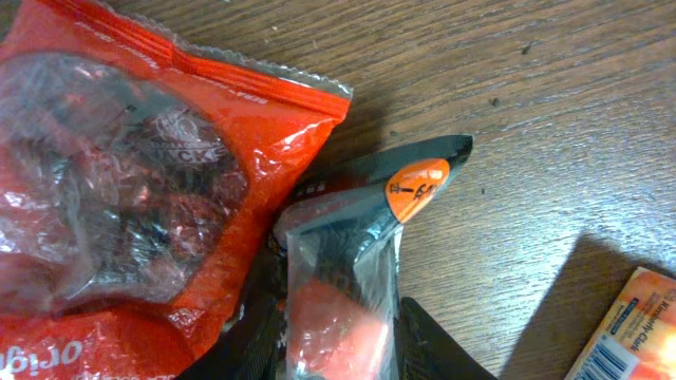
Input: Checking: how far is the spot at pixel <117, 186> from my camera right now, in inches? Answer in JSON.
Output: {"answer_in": 3.6}
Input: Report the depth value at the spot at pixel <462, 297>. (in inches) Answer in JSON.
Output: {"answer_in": 5.1}
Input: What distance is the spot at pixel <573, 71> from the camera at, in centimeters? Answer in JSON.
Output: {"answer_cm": 11.6}
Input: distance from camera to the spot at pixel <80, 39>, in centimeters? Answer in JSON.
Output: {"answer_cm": 9.2}
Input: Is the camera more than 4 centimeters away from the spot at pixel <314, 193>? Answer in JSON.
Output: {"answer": true}
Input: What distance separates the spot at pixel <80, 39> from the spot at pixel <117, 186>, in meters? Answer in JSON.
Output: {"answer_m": 0.041}
